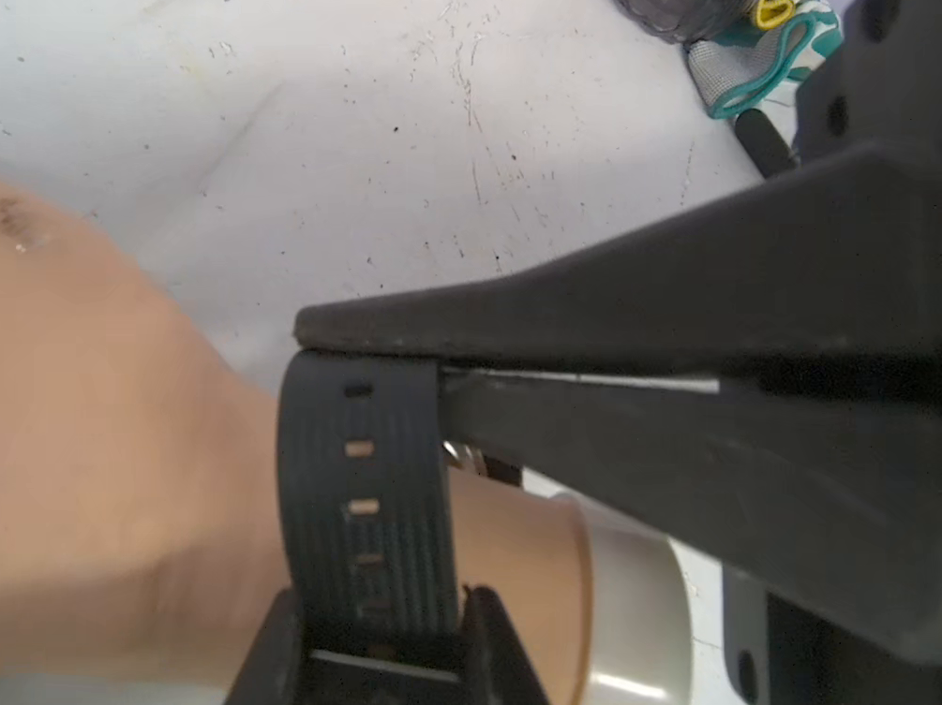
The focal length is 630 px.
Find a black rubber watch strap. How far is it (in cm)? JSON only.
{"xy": [359, 461], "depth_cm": 8.2}
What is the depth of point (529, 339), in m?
0.079
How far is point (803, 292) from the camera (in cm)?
6.7
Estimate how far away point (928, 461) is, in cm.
5.9
